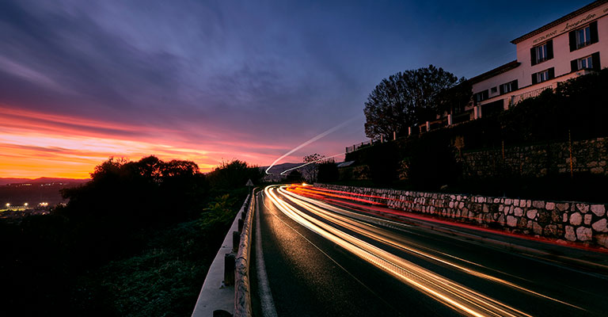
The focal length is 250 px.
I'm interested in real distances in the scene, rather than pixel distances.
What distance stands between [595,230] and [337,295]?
847 cm

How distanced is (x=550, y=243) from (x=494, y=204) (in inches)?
112

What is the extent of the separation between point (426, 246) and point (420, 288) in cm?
364

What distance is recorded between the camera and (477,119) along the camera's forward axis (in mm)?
27984

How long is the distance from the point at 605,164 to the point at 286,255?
62.7 ft

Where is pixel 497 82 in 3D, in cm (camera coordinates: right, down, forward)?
(3088, -1206, 4012)

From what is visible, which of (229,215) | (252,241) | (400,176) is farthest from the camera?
(400,176)

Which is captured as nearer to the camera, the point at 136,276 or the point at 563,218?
the point at 563,218

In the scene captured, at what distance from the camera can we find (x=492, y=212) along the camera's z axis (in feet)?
35.3

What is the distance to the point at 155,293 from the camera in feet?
23.7

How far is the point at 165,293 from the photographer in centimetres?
697

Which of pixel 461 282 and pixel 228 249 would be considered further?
pixel 228 249

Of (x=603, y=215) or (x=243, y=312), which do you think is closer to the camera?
(x=243, y=312)

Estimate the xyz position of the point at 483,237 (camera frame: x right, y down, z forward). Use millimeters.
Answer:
(6371, 2799, 8938)

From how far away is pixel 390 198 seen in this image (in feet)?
61.7

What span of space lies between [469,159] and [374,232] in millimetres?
18853

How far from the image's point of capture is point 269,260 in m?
6.88

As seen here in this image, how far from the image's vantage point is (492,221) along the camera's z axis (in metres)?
10.7

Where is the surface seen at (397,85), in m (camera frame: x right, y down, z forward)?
(18.39, -14.20, 49.31)

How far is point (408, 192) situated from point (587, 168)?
1036 centimetres

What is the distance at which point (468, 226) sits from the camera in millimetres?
11234

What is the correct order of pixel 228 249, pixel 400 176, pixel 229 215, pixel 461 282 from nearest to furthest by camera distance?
pixel 461 282 < pixel 228 249 < pixel 229 215 < pixel 400 176

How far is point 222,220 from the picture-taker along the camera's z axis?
15.6 m
